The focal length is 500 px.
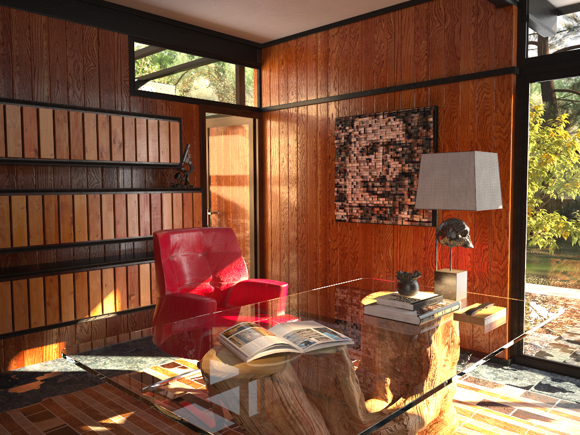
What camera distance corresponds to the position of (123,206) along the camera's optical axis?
353 centimetres

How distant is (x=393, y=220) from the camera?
3849 mm

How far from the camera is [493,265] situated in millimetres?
3403

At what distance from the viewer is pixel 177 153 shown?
3839mm

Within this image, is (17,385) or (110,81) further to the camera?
(110,81)

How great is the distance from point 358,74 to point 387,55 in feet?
0.95

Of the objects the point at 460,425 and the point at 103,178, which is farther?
the point at 103,178

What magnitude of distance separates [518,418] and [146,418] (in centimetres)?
193

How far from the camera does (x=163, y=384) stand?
57.7 inches

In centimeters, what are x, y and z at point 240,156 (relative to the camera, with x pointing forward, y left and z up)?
(502, 49, 61)

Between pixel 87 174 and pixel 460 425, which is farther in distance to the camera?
pixel 87 174

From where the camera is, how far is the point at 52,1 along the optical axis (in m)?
3.44

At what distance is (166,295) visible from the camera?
2.66m

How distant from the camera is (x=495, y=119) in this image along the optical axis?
11.0 ft

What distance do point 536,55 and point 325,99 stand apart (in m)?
1.67

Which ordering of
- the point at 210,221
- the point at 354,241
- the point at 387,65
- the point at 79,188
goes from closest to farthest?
the point at 79,188, the point at 387,65, the point at 354,241, the point at 210,221

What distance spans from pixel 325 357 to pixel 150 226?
238cm

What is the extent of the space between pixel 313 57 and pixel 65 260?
8.60 feet

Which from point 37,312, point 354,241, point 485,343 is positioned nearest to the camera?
point 485,343

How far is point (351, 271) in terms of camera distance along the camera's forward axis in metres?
4.23

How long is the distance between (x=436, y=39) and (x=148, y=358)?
3.02m

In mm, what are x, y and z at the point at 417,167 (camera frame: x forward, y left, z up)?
(3700, -941, 369)

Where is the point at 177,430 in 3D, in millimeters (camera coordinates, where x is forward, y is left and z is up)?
(2494, 561, -1056)
